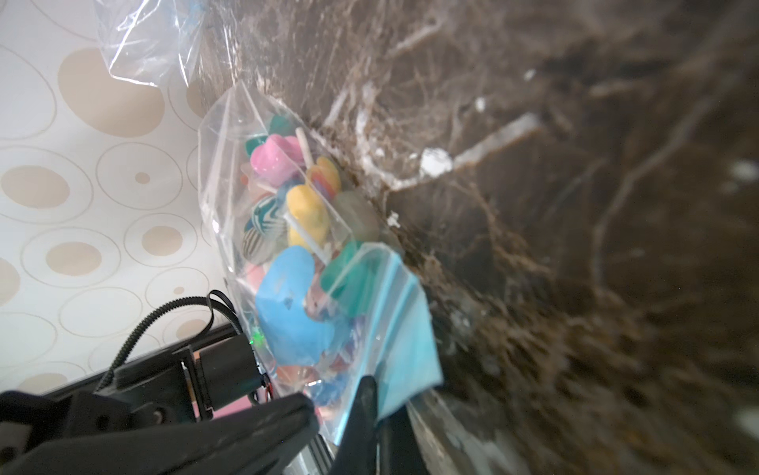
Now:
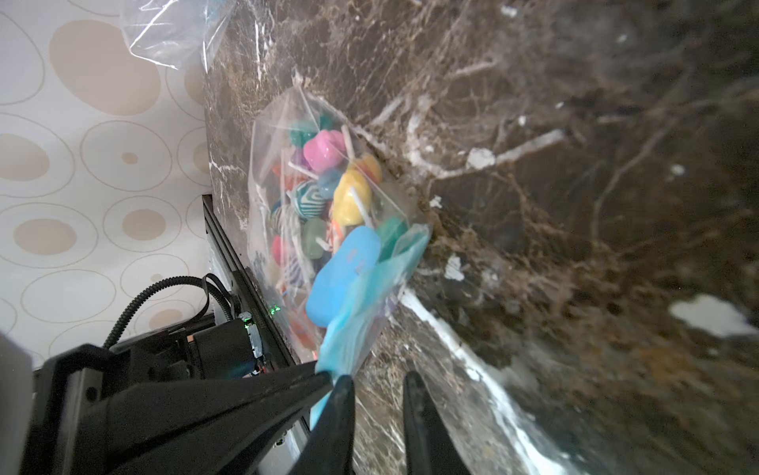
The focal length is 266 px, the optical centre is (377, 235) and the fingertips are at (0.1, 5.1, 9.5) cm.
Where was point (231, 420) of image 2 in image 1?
out of view
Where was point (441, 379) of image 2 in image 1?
[421, 436]
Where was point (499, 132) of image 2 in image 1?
[453, 125]
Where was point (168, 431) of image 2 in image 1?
out of view
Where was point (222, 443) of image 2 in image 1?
out of view
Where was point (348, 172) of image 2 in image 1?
[298, 186]
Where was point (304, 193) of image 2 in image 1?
[268, 210]
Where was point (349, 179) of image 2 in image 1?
[295, 196]
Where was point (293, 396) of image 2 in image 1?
[256, 447]
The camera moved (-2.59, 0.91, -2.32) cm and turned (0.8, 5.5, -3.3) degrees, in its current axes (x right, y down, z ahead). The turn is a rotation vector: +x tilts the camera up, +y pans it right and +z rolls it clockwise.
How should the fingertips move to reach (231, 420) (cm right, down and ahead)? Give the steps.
Same point in image 1: out of view, so can't triangulate
Estimated depth ≈ 10.8 cm
Right of the camera ≈ -5.9 cm
Down from the camera ≈ 7.0 cm
From the fingertips = (right, down, depth) - fingertips = (-5.9, 7.0, 10.8) - (0.1, 5.1, 9.5) = (-6.0, 1.9, 1.3) cm
Would the fingertips close on that exact spot? no
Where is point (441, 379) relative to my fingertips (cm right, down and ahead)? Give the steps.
Same point in image 1: (421, 436)
Lens distortion: small
With the camera's turn undone = (421, 436) rotated by (-0.8, -5.5, 3.3) degrees = (384, 441)
Disparity in y = 441 - 379 = 62 px
Pixels from centre = 441 - 235 = 206 px
Depth = (focal length × move down - pixels from centre × move ahead) / disparity = (266 × 0.91 - 206 × (-2.32)) / 62 = (242.06 - (-477.92)) / 62 = 719.98 / 62 = 11.6 cm
Right of the camera ≈ 2.8 cm
Down from the camera ≈ 5.9 cm
From the fingertips = (right, down, depth) - fingertips = (2.8, 5.9, 11.6) - (0.1, 5.1, 9.5) = (2.7, 0.8, 2.1) cm
Would the fingertips close on that exact spot? no
